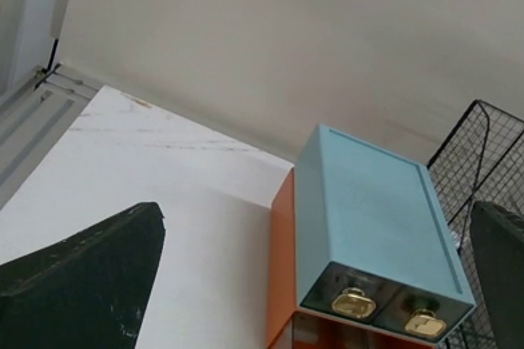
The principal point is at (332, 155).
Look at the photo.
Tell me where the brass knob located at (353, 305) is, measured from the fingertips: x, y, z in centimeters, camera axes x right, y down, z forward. (2.5, 12.2, 33.3)
